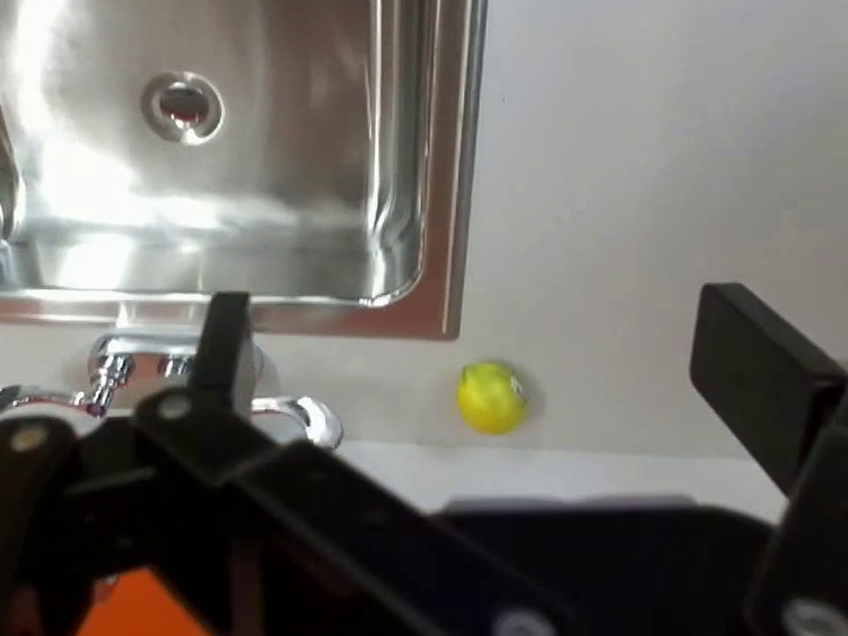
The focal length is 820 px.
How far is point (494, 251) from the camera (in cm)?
63.2
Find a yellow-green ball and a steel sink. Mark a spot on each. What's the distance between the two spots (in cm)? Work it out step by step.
Yellow-green ball: pixel (491, 399), depth: about 65.8 cm
Steel sink: pixel (474, 113), depth: about 57.0 cm
Difference across the image: about 21.8 cm
Depth difference = 65.8 - 57.0 = 8.8 cm
Straight-line distance = sqrt(difference across the image^2 + depth difference^2) = sqrt(21.8^2 + 8.8^2) = 23.5 cm
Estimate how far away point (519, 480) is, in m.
0.73
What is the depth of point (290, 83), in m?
0.66
